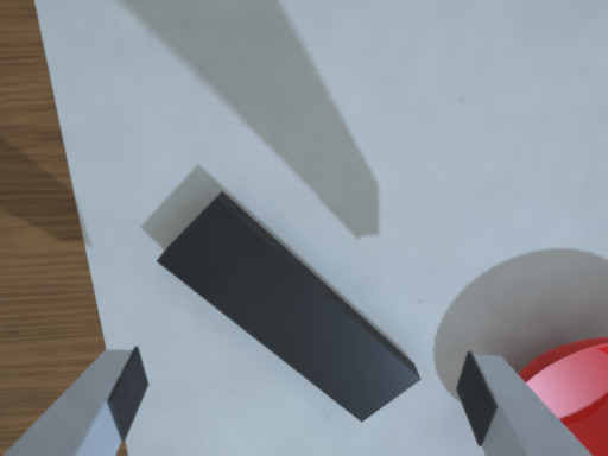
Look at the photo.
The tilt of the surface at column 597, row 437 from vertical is 47 degrees.
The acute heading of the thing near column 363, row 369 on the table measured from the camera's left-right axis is 45 degrees.
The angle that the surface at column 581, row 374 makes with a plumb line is 90 degrees.
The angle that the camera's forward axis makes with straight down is 21 degrees.
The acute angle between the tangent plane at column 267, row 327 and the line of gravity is 90 degrees.
